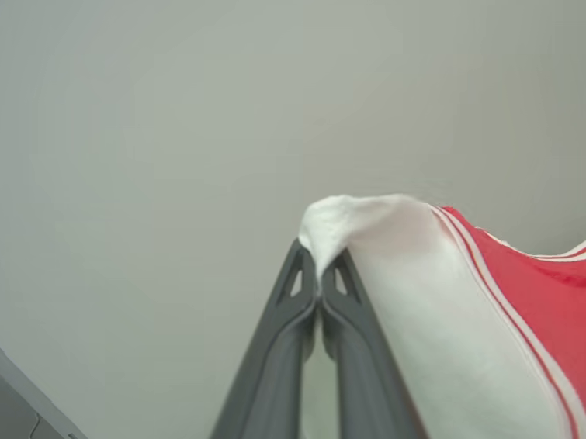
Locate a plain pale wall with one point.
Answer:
(195, 111)

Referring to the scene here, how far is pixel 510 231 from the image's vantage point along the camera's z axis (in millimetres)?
580

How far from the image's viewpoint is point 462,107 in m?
0.499

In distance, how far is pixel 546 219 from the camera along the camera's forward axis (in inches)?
23.35

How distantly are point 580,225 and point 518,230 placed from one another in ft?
0.394

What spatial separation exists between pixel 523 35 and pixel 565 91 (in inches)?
4.42

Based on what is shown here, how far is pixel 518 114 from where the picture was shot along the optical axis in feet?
1.724

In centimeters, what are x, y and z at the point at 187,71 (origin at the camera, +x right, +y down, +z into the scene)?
(-11.2, -15.8, 40.5)

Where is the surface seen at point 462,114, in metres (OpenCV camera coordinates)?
(0.229, -0.142, 0.502)

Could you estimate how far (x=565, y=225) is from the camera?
1.983 feet

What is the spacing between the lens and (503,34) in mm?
484

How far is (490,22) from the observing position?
18.69 inches

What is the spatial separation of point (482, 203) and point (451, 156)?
100 mm

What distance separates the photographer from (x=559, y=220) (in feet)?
1.965
